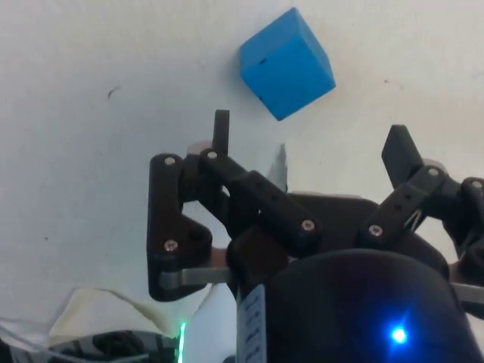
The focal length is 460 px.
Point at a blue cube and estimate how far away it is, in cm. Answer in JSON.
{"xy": [287, 62], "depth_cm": 31.2}
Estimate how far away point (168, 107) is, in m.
0.39
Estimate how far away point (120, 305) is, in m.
0.58
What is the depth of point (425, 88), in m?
0.38
